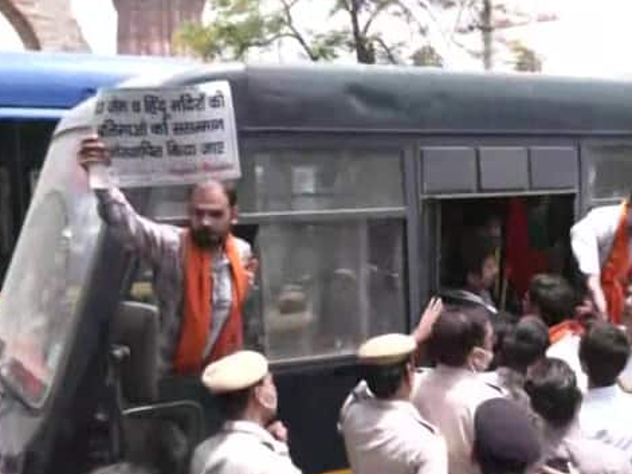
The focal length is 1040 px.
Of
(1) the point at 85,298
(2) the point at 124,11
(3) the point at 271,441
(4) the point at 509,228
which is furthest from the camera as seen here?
(2) the point at 124,11

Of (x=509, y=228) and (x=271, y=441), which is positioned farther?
(x=509, y=228)

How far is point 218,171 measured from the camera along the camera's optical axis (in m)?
3.75

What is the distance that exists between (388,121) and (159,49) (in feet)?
94.3

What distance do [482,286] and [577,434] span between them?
2.12 m

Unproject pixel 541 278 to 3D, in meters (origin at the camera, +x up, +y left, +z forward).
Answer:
(-0.19, -1.05, 4.86)

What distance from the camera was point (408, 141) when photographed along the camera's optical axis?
14.9 ft

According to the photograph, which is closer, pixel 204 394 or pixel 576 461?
pixel 576 461

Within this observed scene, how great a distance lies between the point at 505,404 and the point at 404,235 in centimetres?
180

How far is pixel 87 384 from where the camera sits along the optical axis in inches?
139

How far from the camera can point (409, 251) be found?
14.8 ft

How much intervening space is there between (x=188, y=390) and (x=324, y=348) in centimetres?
73

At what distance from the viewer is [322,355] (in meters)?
4.25

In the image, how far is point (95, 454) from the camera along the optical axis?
3.52 m

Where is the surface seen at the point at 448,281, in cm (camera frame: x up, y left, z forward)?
(-23, -70, 550)

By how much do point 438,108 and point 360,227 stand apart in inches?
26.8

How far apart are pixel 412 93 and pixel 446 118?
0.21m

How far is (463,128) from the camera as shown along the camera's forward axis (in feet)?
15.5

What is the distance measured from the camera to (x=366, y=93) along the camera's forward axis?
4396 millimetres

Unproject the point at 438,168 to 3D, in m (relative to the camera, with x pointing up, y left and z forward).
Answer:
(0.30, -0.54, 4.63)

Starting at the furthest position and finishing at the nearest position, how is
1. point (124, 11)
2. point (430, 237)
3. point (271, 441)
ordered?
point (124, 11) > point (430, 237) > point (271, 441)

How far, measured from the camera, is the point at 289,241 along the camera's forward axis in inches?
165

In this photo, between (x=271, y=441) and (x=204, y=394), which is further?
(x=204, y=394)
